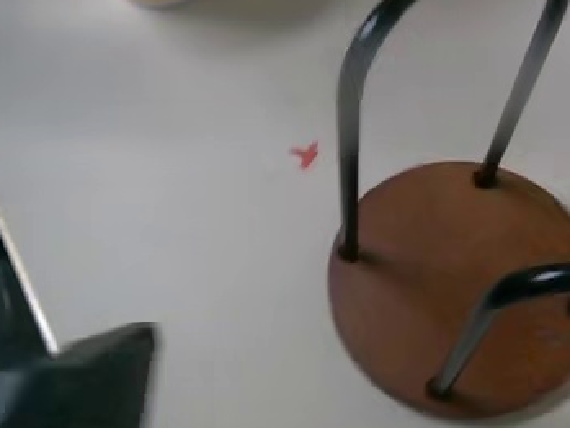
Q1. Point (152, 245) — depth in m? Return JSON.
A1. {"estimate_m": 0.272}

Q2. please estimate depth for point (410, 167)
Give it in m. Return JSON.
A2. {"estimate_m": 0.276}

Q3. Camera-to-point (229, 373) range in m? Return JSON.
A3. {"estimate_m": 0.246}

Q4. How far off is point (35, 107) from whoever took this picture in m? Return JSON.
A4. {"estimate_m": 0.308}

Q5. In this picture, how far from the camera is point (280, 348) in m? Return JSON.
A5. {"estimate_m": 0.248}

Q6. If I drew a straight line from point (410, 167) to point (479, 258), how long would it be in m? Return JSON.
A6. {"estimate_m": 0.050}

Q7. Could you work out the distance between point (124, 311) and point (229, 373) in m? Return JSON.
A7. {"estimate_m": 0.051}

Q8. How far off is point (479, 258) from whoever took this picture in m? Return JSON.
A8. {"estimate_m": 0.251}

